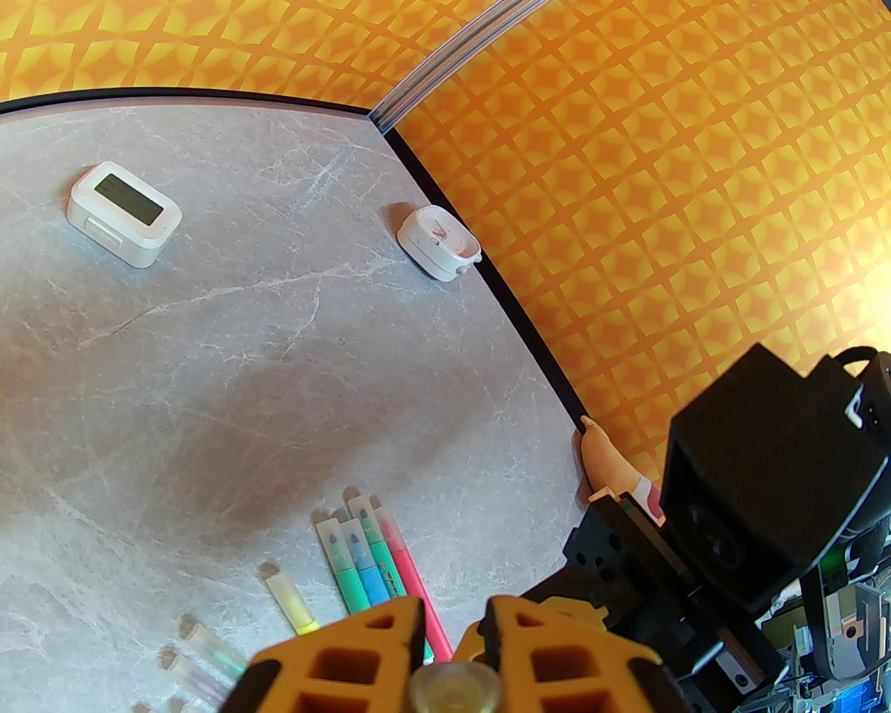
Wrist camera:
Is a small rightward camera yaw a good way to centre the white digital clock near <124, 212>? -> no
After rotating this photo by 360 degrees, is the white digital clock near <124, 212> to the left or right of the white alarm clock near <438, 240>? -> left
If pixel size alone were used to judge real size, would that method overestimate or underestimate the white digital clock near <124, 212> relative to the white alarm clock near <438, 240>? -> overestimate
